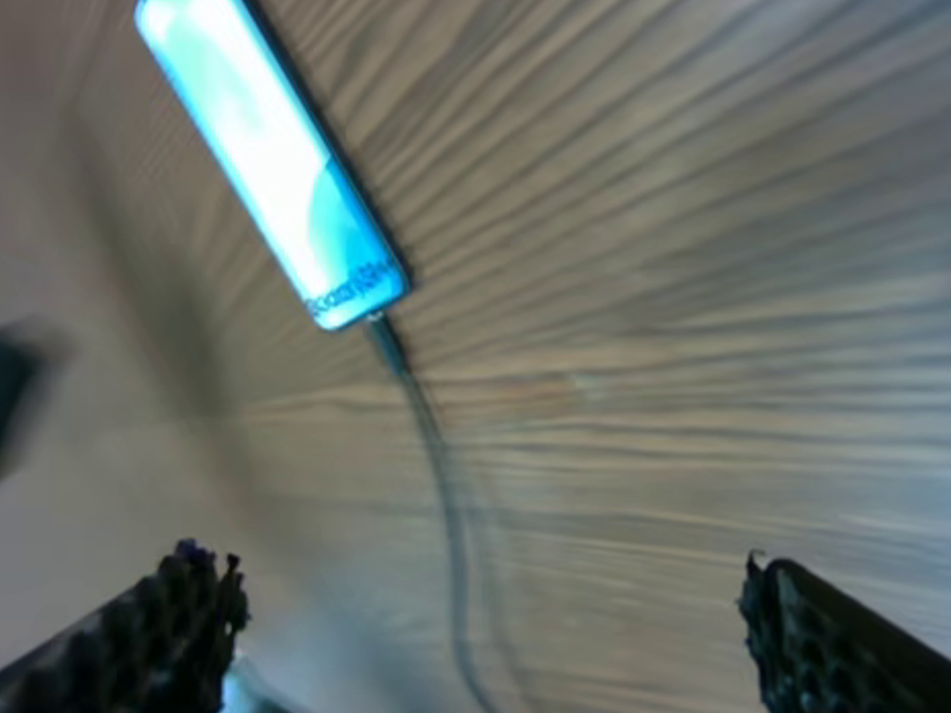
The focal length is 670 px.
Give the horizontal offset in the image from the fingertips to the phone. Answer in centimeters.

11.5 left

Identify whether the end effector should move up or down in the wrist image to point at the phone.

up

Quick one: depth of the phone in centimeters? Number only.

24.9

